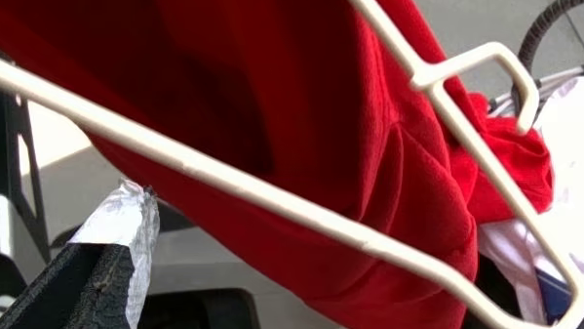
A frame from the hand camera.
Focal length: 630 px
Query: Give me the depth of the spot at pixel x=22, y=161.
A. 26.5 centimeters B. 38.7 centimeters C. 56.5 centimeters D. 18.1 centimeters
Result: C
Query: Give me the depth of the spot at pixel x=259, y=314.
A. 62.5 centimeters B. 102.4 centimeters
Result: A
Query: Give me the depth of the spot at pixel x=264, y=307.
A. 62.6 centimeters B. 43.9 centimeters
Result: A
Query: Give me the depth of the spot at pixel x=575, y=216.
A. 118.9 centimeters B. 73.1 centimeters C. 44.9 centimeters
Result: C
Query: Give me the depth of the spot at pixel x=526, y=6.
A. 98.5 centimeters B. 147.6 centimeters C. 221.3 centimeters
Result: A
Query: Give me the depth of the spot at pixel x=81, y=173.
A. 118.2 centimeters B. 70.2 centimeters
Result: A
